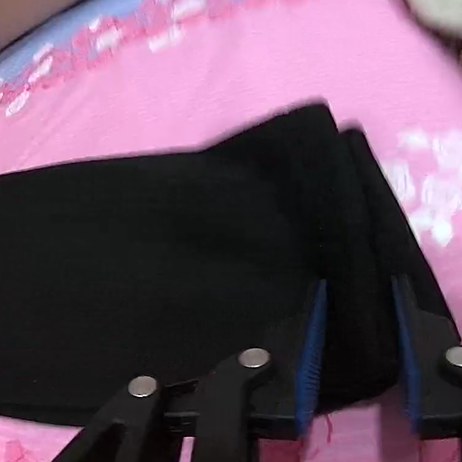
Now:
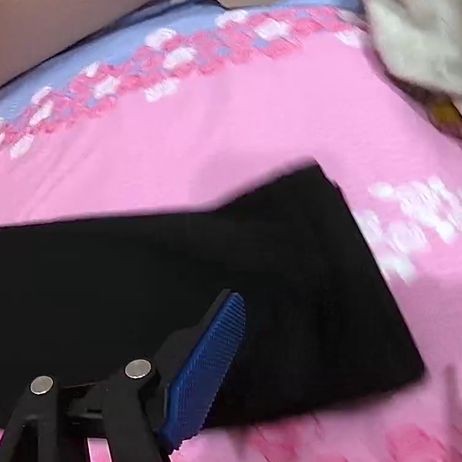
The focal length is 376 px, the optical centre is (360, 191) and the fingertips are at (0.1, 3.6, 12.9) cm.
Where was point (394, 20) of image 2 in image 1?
out of view
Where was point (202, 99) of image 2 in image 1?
[210, 47]
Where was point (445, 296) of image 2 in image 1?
out of view
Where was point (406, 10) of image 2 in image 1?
out of view
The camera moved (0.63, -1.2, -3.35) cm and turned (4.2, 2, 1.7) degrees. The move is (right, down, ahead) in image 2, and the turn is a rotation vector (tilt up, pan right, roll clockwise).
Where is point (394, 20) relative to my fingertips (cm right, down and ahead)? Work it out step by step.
Same point in image 1: out of view, so can't triangulate
Estimated depth ≈ 29.0 cm
Right of the camera ≈ 2.9 cm
Down from the camera ≈ -14.3 cm
From the fingertips = (right, down, depth) - fingertips = (2.9, -14.3, 29.0) - (0.1, 3.6, 12.9) = (2.8, -17.9, 16.1) cm
Between the fingers? no
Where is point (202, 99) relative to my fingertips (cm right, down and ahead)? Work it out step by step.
Same point in image 1: (210, 47)
Lens distortion: too large to triangulate
Estimated depth ≈ 31.0 cm
Right of the camera ≈ -14.2 cm
Down from the camera ≈ -8.3 cm
From the fingertips = (right, down, depth) - fingertips = (-14.2, -8.3, 31.0) - (0.1, 3.6, 12.9) = (-14.3, -11.9, 18.1) cm
Between the fingers? no
